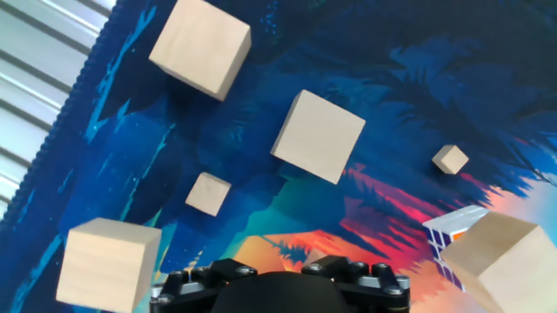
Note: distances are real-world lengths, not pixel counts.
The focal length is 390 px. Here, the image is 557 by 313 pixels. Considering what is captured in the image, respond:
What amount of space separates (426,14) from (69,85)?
0.35 meters

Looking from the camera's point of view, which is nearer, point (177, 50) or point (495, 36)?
point (177, 50)

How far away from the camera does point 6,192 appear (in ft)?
1.20

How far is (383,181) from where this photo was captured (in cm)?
39.0

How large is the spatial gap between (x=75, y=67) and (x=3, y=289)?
22.0 centimetres

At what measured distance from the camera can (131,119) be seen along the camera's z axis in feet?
1.22

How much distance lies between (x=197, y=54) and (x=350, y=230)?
0.22 m

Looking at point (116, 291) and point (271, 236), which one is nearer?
point (116, 291)

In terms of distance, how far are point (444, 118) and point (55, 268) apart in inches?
15.83

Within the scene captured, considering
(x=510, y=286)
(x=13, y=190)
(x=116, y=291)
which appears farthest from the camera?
(x=13, y=190)

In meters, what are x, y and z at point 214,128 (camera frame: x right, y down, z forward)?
(-0.065, -0.033, 0.376)

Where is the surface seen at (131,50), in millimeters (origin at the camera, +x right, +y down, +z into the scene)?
(-140, -104, 368)

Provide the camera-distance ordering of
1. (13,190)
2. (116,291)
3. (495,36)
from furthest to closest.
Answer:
(495,36) → (13,190) → (116,291)

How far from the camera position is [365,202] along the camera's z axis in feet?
1.28

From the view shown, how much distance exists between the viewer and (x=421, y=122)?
1.280ft

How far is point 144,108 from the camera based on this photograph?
371 millimetres

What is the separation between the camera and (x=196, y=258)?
38.1 cm

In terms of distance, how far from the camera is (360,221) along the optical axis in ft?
1.28

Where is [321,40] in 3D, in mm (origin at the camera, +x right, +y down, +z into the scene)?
(38, -117, 380)

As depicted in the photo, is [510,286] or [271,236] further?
[271,236]

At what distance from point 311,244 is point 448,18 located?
260 mm

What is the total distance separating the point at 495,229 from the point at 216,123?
0.844 ft

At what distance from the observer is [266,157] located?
38.1 cm
